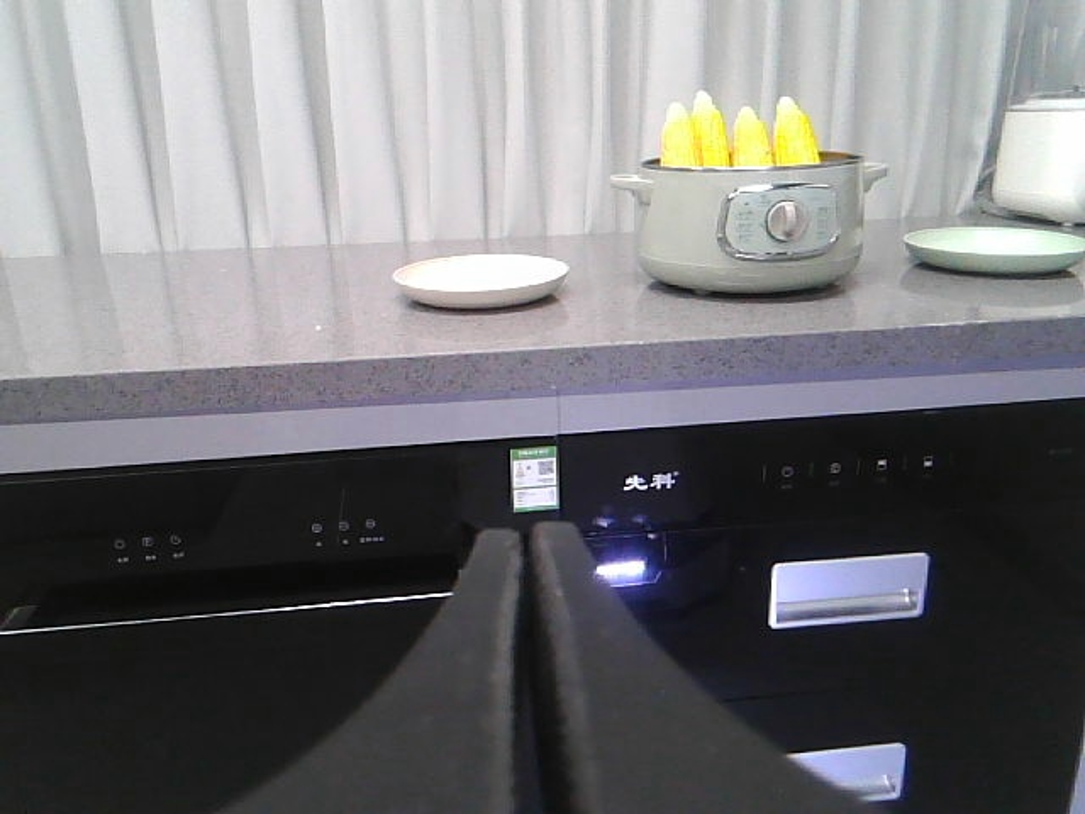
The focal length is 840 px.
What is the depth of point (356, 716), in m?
0.073
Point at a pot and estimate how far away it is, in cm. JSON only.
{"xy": [736, 229], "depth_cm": 84.0}
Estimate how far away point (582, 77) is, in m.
1.288
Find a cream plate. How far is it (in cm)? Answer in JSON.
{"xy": [1057, 250], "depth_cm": 99.2}
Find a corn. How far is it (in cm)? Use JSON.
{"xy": [709, 131], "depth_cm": 99.5}
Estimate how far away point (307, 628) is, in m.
0.806
